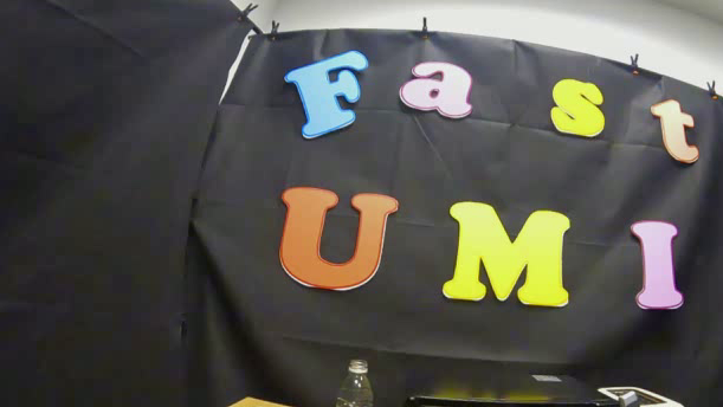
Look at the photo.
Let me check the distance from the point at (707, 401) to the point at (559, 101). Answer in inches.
44.8 inches
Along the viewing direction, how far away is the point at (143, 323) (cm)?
76.0 centimeters
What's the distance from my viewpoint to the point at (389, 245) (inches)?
37.1 inches
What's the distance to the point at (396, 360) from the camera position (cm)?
83.1 centimeters
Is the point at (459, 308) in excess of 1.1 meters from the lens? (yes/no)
no
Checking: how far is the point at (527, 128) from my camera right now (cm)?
102.7 centimeters
